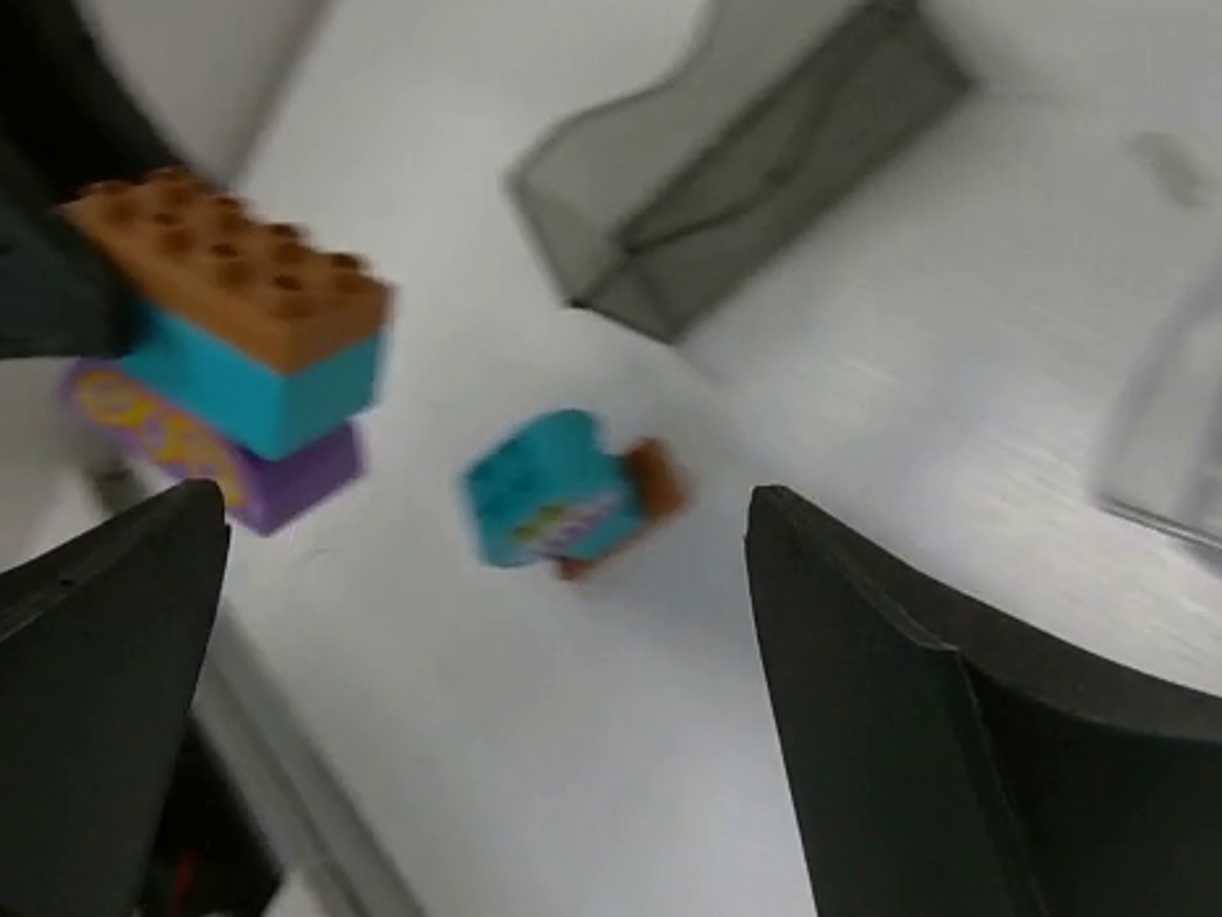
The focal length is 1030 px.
1. Suppose the orange-brown brick at [275, 296] doesn't move. Would the grey container at [664, 192] have to travel farther from the camera or closer to the camera to reach it?
closer
2. When the purple lego at [270, 492] is moved to the orange-brown brick at [275, 296], is the motion up or down in the image?
up
3. in the frame, does the grey container at [664, 192] sit left or right of the purple lego at [270, 492]?
right
